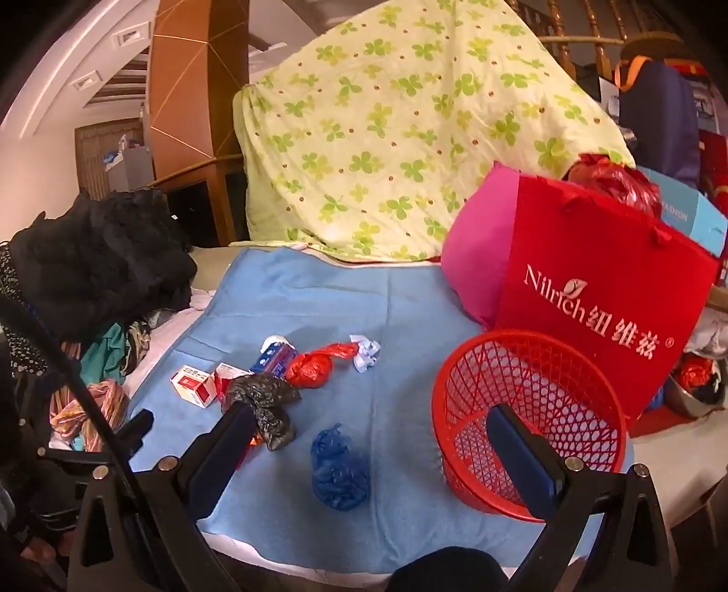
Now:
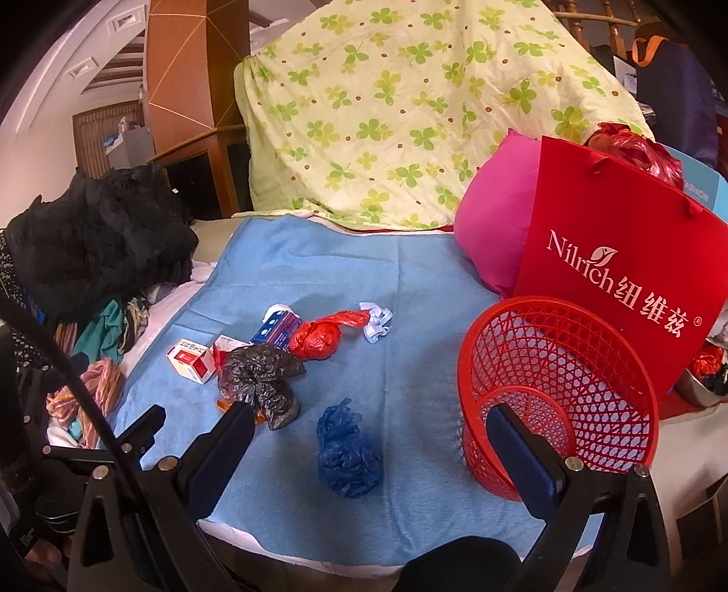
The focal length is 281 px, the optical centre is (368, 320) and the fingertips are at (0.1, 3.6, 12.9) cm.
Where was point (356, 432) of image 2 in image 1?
[346, 452]
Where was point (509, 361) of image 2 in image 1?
[486, 388]
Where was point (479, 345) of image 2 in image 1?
[454, 375]
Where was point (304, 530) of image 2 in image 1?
[300, 539]
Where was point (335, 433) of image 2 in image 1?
[327, 453]
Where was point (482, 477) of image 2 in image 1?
[461, 493]
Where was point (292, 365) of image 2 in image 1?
[289, 393]
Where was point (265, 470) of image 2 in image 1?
[264, 486]
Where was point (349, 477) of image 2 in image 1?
[340, 490]
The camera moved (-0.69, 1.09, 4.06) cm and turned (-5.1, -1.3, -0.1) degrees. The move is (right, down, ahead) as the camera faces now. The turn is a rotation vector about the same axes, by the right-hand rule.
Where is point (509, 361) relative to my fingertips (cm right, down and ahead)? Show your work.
Match in image 1: (486, 388)
Lens distortion: too large to triangulate
Estimated depth ≈ 32.2 cm
Right of the camera ≈ 17.8 cm
Down from the camera ≈ 5.1 cm
Offset = (right, down, depth) − fingertips = (17.8, 5.1, 32.2) − (0.1, 3.6, 12.9) = (17.7, 1.5, 19.3) cm
Would closing now pinch that exact spot? no
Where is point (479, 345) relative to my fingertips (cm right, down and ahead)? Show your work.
Match in image 1: (454, 375)
Lens distortion: too large to triangulate
Estimated depth ≈ 26.2 cm
Right of the camera ≈ 11.0 cm
Down from the camera ≈ 2.4 cm
Offset = (right, down, depth) − fingertips = (11.0, 2.4, 26.2) − (0.1, 3.6, 12.9) = (10.9, -1.2, 13.3) cm
Would closing now pinch that exact spot? no
